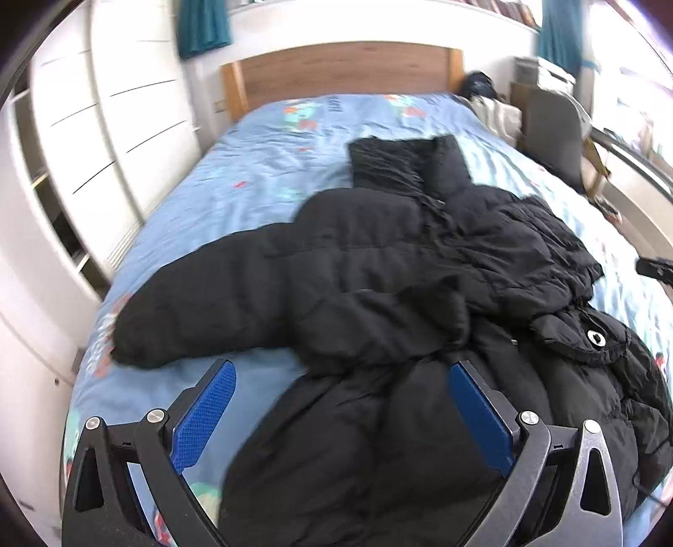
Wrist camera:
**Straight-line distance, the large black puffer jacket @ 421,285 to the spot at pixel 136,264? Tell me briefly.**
From the large black puffer jacket @ 421,285 to the spot at pixel 136,264 it is 63 cm.

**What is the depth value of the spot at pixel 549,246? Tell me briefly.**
From where the picture was taken, the spot at pixel 549,246 is about 27 cm away.

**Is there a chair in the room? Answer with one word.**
Yes

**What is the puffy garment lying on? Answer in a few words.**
On the bed

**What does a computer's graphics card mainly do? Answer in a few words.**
Renders images for display

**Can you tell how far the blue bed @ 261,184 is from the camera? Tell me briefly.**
From where the picture was taken, the blue bed @ 261,184 is about 64 cm away.

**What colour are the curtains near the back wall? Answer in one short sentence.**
The curtains are teal.

